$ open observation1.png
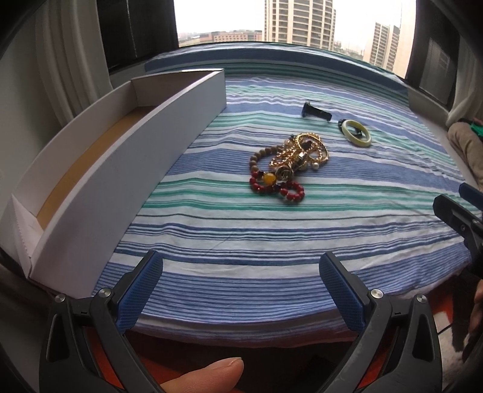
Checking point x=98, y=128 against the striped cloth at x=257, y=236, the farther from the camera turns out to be point x=98, y=128.
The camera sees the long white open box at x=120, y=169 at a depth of 7.4 inches.
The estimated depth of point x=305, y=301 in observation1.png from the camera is 6.6 inches.
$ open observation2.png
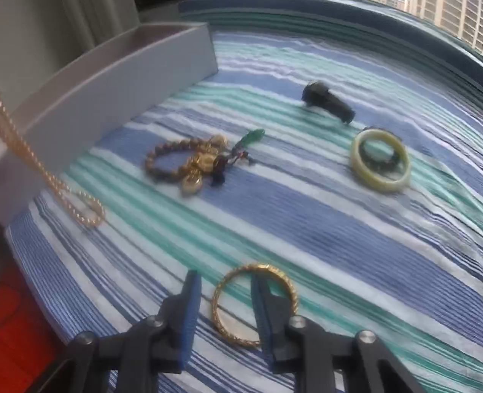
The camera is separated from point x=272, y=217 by 8.5 inches.
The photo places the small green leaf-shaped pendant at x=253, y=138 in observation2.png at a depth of 10.8 inches.
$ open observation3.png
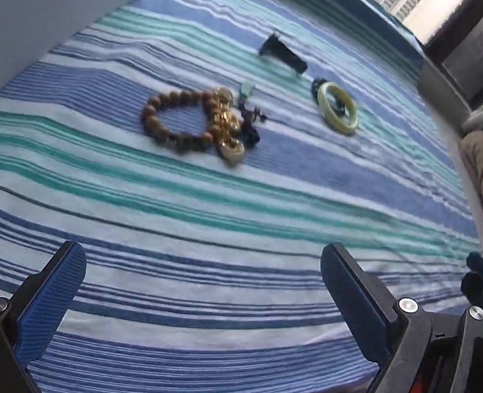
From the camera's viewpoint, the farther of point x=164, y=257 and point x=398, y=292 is point x=398, y=292.
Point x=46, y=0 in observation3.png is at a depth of 5.6 inches.
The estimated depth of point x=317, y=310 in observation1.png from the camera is 6.2 inches.
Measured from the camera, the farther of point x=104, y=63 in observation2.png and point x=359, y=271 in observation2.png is point x=104, y=63 in observation2.png.
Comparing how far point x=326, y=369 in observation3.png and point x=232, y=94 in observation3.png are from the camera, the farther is point x=232, y=94 in observation3.png.
